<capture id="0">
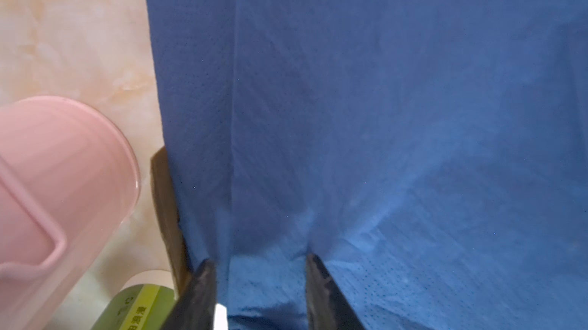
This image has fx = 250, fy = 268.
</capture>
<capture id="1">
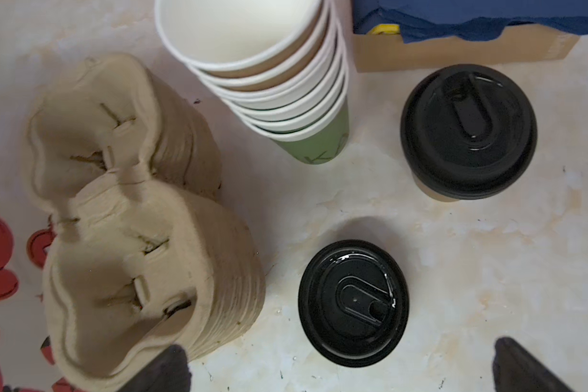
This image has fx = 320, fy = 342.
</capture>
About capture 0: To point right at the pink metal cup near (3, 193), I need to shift 8.6 cm to the left and 3.1 cm up.
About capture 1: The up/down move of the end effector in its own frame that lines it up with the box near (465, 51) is 5.1 cm up.
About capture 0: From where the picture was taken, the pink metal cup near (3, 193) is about 8.5 cm away.
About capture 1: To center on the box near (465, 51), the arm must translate right.
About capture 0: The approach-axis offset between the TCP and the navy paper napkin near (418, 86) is 2.0 cm.
